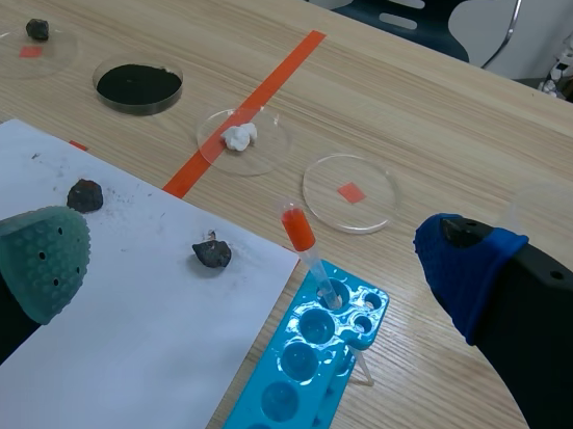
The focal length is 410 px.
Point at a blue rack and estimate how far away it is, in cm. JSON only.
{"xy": [277, 426], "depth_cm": 21.2}
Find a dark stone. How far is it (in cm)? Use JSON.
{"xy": [84, 195], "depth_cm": 31.9}
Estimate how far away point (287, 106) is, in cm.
43.7
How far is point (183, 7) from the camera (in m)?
0.522
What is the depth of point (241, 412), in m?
0.217
